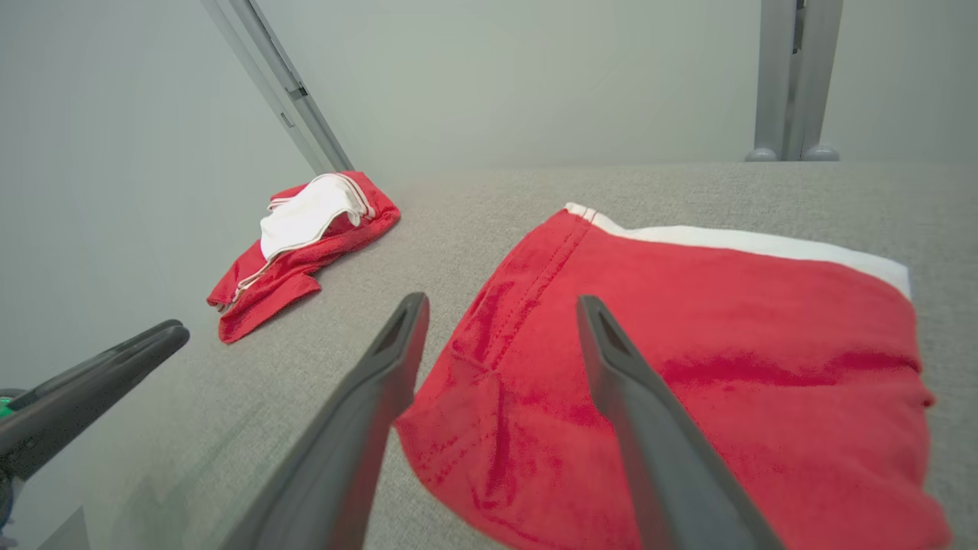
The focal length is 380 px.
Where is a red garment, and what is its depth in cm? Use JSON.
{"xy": [283, 283], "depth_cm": 34.6}
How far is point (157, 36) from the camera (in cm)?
67.6
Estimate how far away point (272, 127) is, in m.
0.882
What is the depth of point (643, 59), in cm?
52.3
